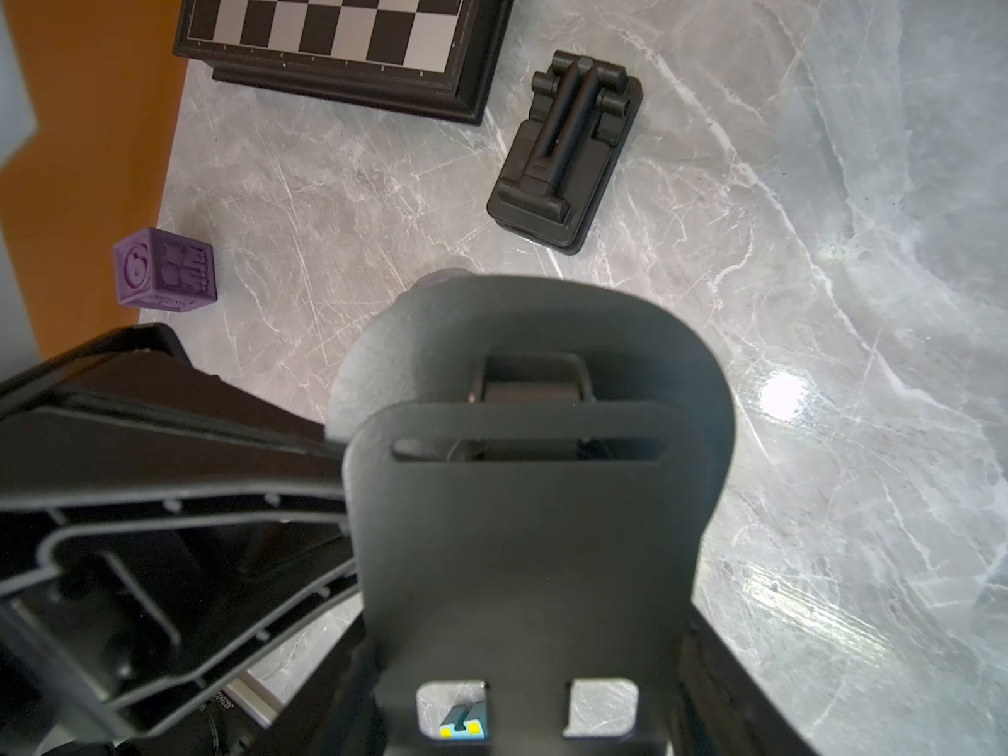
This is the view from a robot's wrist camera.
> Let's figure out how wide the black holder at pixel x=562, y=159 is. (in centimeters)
approx. 7.1 cm
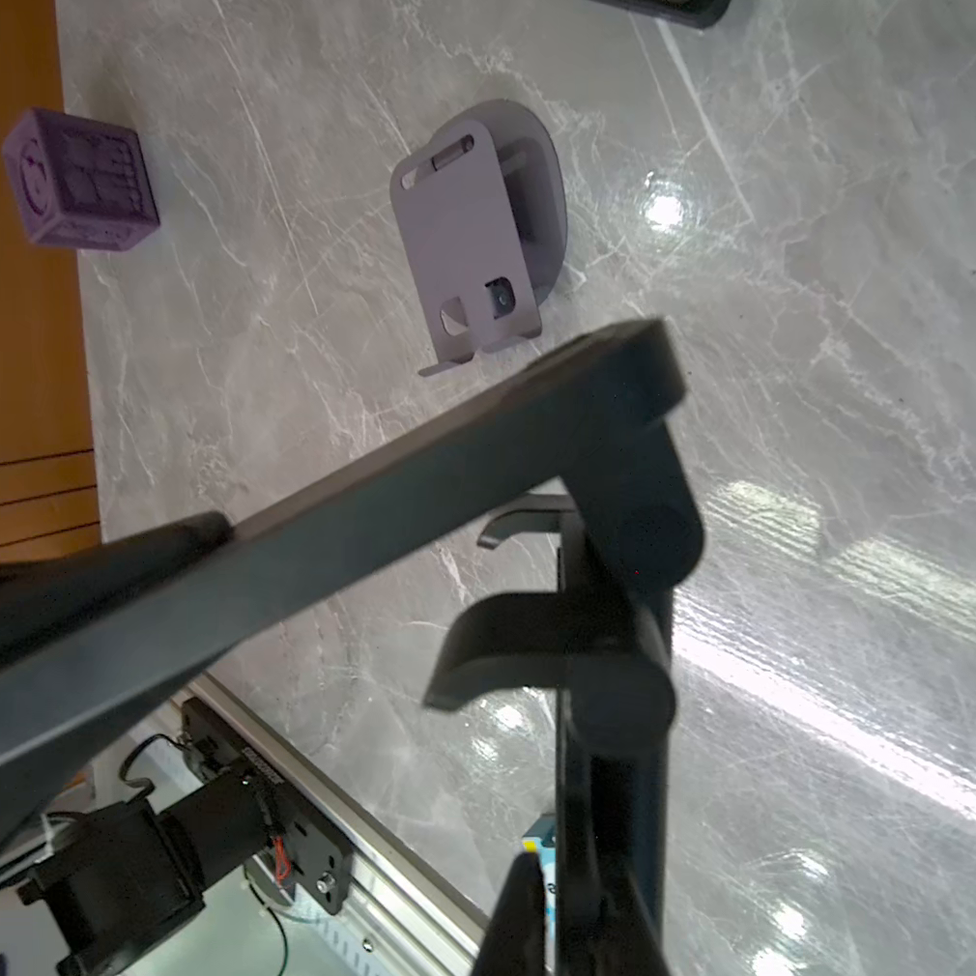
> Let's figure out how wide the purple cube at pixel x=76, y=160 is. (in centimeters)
approx. 7.9 cm
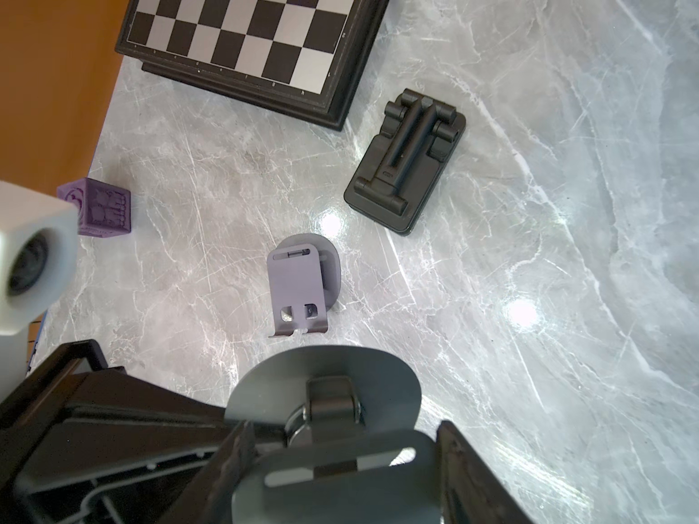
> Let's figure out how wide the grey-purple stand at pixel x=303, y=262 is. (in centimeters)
approx. 7.2 cm
